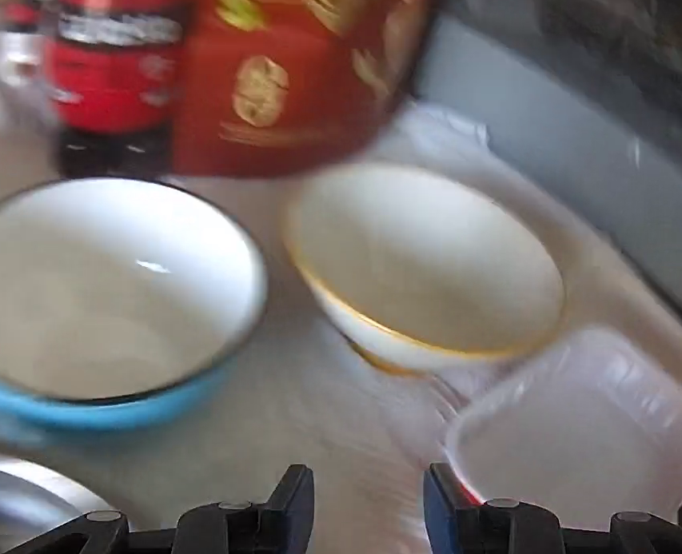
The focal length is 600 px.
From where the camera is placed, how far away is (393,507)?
26.6 centimetres

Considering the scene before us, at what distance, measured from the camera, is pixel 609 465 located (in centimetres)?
30.4

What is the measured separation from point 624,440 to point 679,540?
27.6cm

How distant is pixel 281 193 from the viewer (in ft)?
1.425

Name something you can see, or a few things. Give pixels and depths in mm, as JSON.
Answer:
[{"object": "blue bowl", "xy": [97, 302], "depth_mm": 294}, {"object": "cloth-covered table", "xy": [350, 430], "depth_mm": 296}]

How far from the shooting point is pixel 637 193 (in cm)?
38.6

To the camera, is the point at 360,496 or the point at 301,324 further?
the point at 301,324

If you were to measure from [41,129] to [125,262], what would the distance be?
193 mm

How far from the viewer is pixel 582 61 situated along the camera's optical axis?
1.361ft

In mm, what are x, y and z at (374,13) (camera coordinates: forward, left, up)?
(406, -23, 194)

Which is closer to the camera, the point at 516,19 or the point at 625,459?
the point at 625,459

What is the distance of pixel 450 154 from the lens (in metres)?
0.494

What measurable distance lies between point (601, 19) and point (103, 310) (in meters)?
0.404

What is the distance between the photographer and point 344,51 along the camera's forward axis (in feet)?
1.303

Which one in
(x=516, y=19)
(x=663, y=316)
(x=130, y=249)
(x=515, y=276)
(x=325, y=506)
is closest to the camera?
(x=325, y=506)

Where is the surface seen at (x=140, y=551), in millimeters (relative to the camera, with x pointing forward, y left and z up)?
(85, 33, -43)

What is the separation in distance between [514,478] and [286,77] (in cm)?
28.4

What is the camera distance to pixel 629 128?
38.4 cm
